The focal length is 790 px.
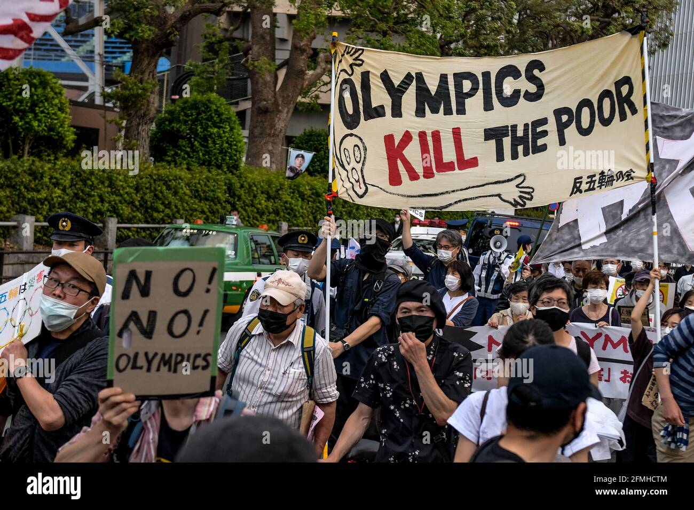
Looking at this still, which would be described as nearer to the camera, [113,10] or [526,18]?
[113,10]

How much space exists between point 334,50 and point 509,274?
14.7 ft

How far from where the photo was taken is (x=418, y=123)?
23.4 ft

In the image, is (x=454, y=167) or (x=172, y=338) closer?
(x=172, y=338)

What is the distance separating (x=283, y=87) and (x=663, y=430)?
19.2m

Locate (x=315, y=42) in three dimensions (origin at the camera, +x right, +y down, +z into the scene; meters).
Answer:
(-1.48, -9.87, 36.97)

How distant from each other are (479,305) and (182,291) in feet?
21.4

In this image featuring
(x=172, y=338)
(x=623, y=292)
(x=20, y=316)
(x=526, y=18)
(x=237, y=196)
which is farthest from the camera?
(x=526, y=18)

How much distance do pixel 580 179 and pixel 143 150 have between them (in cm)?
1535

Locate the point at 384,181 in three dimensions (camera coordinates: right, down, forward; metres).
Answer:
(0.33, -0.65, 7.00)

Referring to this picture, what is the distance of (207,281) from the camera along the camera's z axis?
2.92 m

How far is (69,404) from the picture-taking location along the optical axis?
134 inches

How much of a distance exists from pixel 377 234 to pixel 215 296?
3979 millimetres

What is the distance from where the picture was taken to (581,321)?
7.18 meters

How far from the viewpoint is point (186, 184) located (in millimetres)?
20297

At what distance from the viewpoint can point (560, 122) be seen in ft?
23.1

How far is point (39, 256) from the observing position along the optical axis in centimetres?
1442

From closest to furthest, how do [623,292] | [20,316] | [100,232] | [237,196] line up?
[20,316]
[100,232]
[623,292]
[237,196]

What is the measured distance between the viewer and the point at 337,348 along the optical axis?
19.5 ft

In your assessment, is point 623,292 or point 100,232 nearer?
point 100,232

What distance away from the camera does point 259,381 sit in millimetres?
4484

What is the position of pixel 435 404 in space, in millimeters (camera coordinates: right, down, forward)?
(439, 736, 3922)

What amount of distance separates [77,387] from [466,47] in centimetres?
2330
